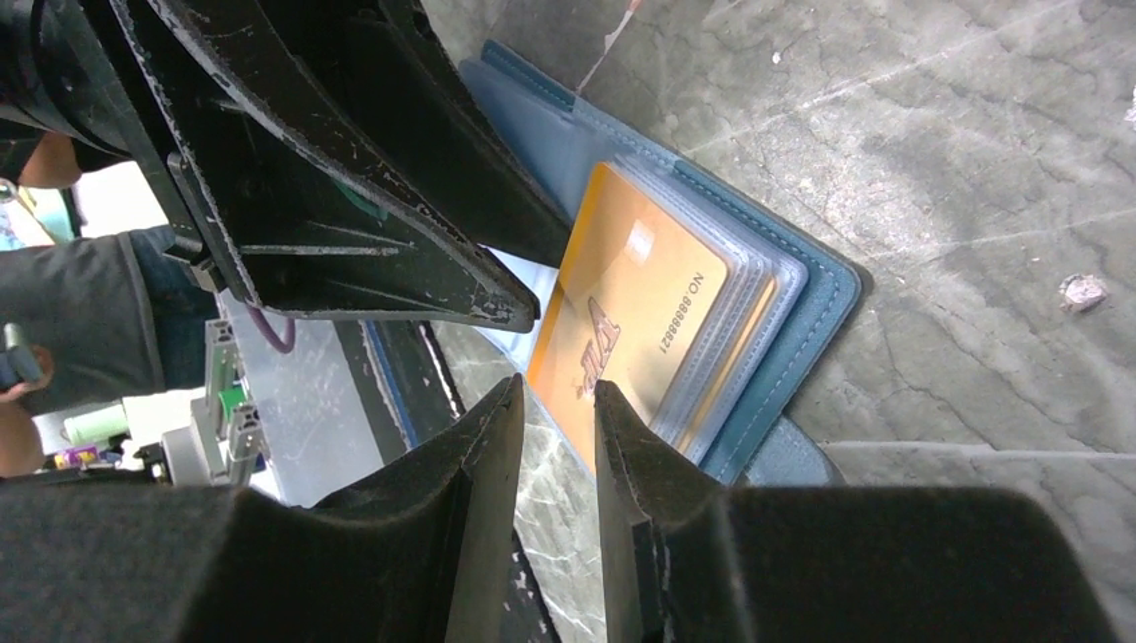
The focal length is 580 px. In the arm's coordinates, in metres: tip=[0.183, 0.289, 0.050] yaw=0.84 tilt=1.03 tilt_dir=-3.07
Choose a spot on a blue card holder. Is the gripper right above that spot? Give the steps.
Blue card holder: pixel (561, 134)
Spot straight below the gripper: (627, 371)
Gap right in the picture ≈ -0.037 m
Gap up in the picture ≈ 0.066 m
Picture right, in the arm's axes = (cos(yaw), sin(yaw)) = (cos(0.84), sin(0.84)) = (0.667, 0.745)
Picture up, in the arm's axes = (-sin(yaw), cos(yaw)) = (-0.745, 0.667)
Move = gap right × picture right + gap up × picture up = -0.037 × (0.667, 0.745) + 0.066 × (-0.745, 0.667) = (-0.074, 0.016) m
Target = tip + move = (0.183, 0.289) + (-0.074, 0.016) = (0.109, 0.305) m
Distance to move = √((-0.074)² + 0.016²) = 0.076 m
Lined up (within 0.02 m)? 0.076 ≥ 0.02, so no
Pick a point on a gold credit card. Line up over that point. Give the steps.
Gold credit card: pixel (641, 280)
Spot straight below the gripper: (627, 371)
Gap right in the picture ≈ 0.004 m
Gap up in the picture ≈ 0.027 m
Picture right, in the arm's axes = (cos(yaw), sin(yaw)) = (cos(0.84), sin(0.84)) = (0.667, 0.745)
Picture up, in the arm's axes = (-sin(yaw), cos(yaw)) = (-0.745, 0.667)
Move = gap right × picture right + gap up × picture up = 0.004 × (0.667, 0.745) + 0.027 × (-0.745, 0.667) = (-0.017, 0.021) m
Target = tip + move = (0.183, 0.289) + (-0.017, 0.021) = (0.166, 0.310) m
Distance to move = √((-0.017)² + 0.021²) = 0.027 m
Lined up before moving (within 0.02 m)? 0.027 ≥ 0.02, so no
